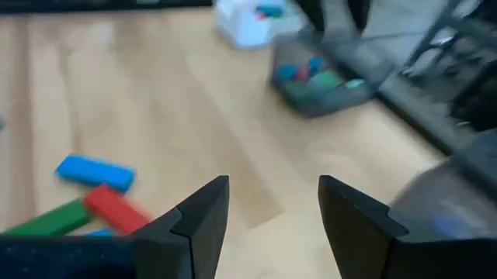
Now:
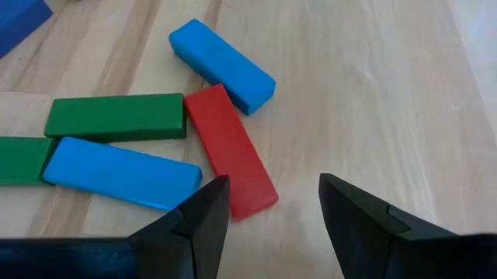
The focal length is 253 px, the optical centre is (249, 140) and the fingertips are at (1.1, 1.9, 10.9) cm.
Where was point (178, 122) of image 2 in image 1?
[86, 212]
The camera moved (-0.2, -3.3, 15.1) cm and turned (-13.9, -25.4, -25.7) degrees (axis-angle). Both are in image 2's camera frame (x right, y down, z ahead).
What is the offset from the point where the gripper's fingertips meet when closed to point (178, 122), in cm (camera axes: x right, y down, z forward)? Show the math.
In image 1: (86, 212)
Lens distortion: small, but the point shifts too little to triangulate reliably
Estimated depth ≈ 13.9 cm
Right of the camera = (x - centre x) · depth / focal length = (178 - 249) · 13.9 / 253 = -3.9 cm
Down from the camera = (y - centre y) · depth / focal length = (122 - 140) · 13.9 / 253 = -1.0 cm
Offset = (right, down, depth) - fingertips = (-3.9, -1.0, 13.9) - (1.1, 1.9, 10.9) = (-5.0, -2.9, 3.0) cm
Between the fingers? no
